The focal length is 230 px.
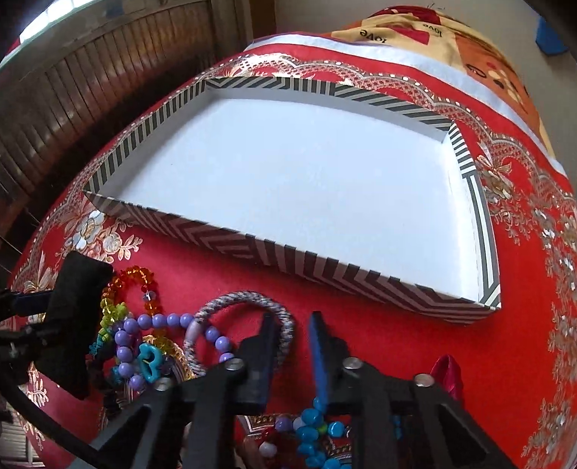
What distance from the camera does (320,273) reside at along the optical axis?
0.12 metres

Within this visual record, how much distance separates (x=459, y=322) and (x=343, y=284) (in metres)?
0.08

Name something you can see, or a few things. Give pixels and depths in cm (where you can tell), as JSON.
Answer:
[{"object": "grey woven bangle", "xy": [244, 325]}, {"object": "striped tray", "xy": [255, 245], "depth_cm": 11.6}, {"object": "orange bead bracelet", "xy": [134, 283]}, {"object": "red cloth", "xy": [399, 351], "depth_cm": 11.1}, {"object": "purple bead bracelet", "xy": [134, 343]}]

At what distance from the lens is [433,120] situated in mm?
211

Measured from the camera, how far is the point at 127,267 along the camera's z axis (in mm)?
142

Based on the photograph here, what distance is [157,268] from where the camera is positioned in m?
0.15

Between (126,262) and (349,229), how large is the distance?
6.67 inches

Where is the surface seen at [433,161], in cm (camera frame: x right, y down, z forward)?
(15.1, -8.1, 20.2)

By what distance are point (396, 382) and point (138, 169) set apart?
0.27 metres

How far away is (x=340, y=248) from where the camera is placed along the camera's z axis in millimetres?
147

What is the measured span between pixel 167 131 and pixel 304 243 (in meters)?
0.22

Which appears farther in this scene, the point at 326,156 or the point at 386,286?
the point at 326,156

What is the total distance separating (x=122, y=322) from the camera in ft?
0.36

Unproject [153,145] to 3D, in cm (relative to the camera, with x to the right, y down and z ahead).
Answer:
(-15.2, -10.6, 22.0)

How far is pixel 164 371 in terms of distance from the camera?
98 mm

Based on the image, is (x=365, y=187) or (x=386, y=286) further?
(x=365, y=187)

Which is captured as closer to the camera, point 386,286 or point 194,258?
point 386,286

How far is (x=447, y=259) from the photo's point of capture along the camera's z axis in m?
0.14
